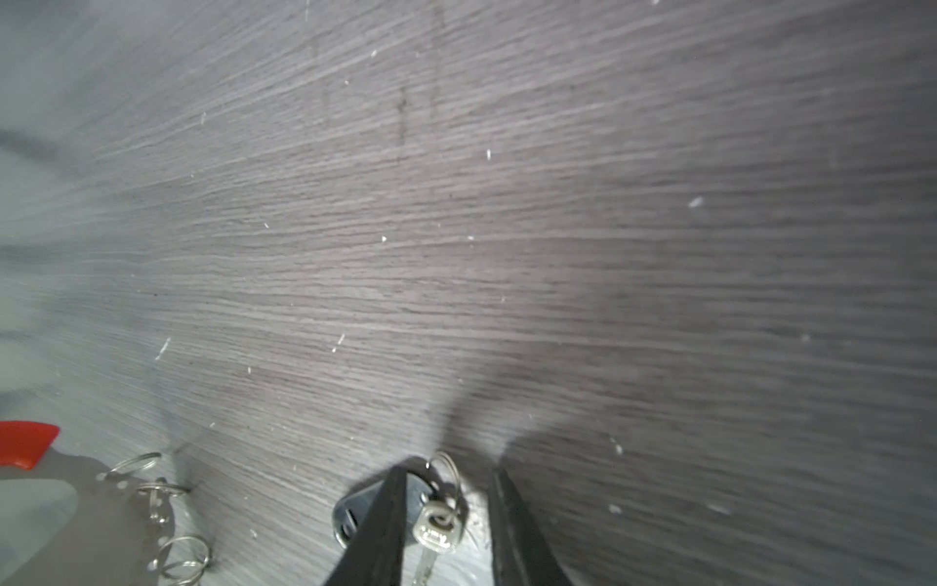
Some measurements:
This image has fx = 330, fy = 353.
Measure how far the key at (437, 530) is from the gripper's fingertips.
0.018 m
